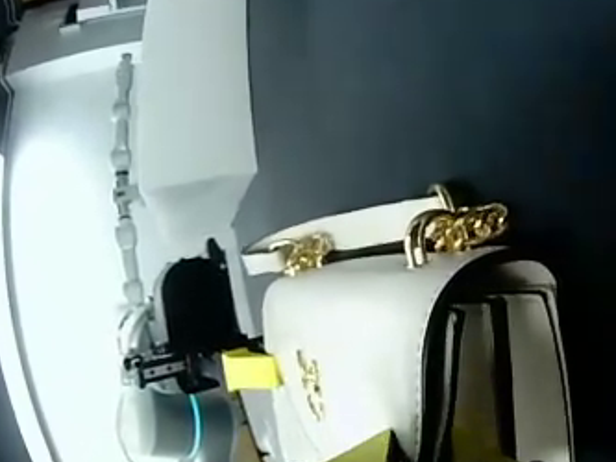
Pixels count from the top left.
**Of point (439, 150) and point (598, 228), which is a longer way from the camera?**
point (439, 150)

**Work out how far point (598, 228) is from point (478, 235). I need it in mm.**
roughly 41 millimetres

**how far is point (481, 340) from point (541, 401) in real life
I need it in mm.**
roughly 28 millimetres

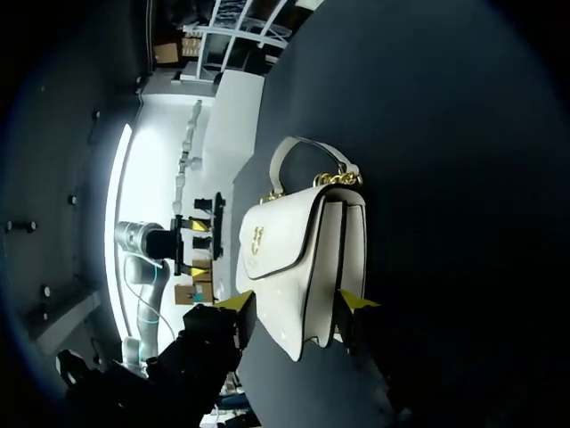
**Of point (233, 112) and the gold clasp at (256, 239), which is a longer way from the camera?**
point (233, 112)

**Work out how far point (356, 237) is from the gold clasp at (256, 239). I need it in mm.**
roughly 108 millimetres

**how far is point (233, 112) from point (148, 229) in real life
I need it in mm.**
roughly 387 millimetres

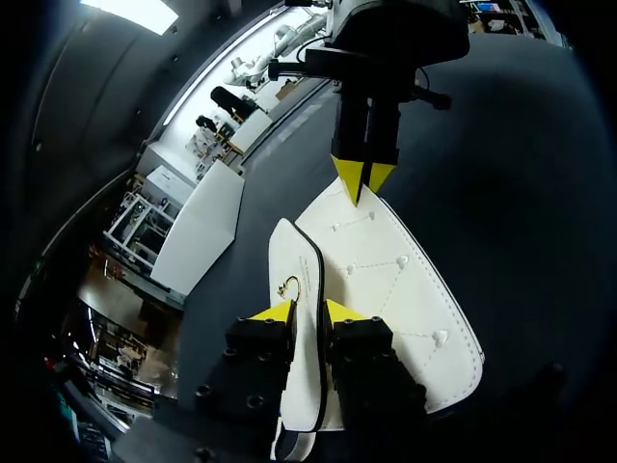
**Of the gold clasp at (284, 286) and point (322, 157), which is a longer way from the camera?**
point (322, 157)

**Work out how far point (249, 98) is from the gold clasp at (284, 286). I need it in mm.**
roughly 5318 millimetres

**how far is point (151, 243) from point (261, 365) in real life
I need it in mm.**
roughly 4004 millimetres

